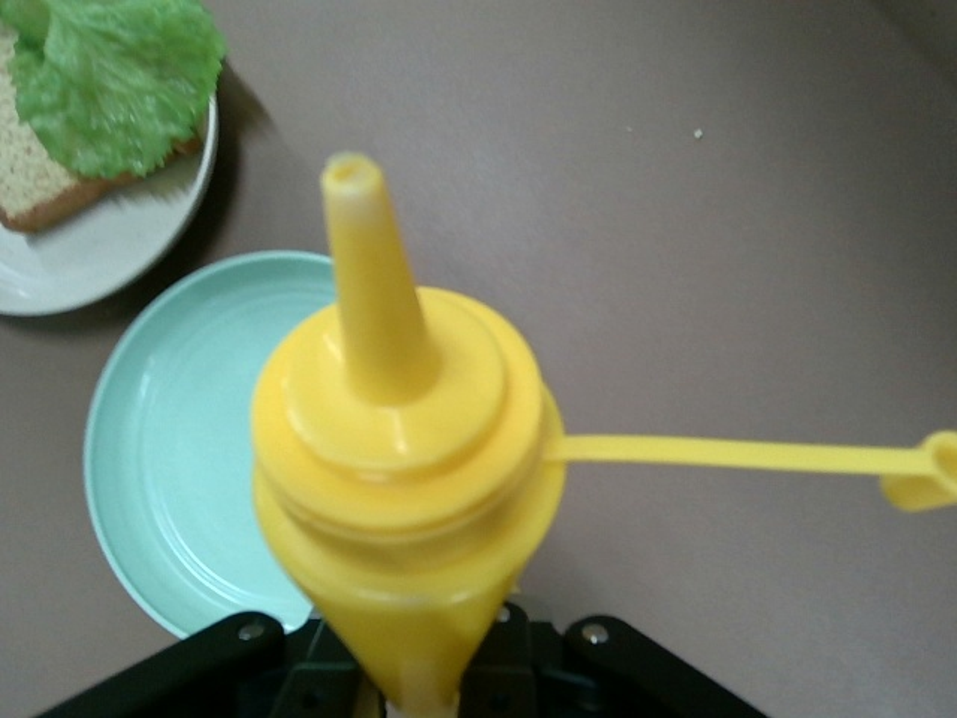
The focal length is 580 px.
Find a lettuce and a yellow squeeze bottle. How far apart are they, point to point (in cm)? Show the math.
Lettuce: at (114, 75), depth ≈ 28.7 cm
Yellow squeeze bottle: at (407, 419), depth ≈ 6.6 cm
Gap across the image ≈ 23.1 cm
Depth gap = 28.7 − 6.6 = 22.1 cm
Distance = √(gap across the image² + depth gap²) = √(23.1² + 22.1²) = 32.0 cm
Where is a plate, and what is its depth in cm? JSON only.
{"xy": [168, 452], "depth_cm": 30.3}
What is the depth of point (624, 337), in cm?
29.4
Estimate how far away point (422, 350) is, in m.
0.065
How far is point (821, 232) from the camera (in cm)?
28.9
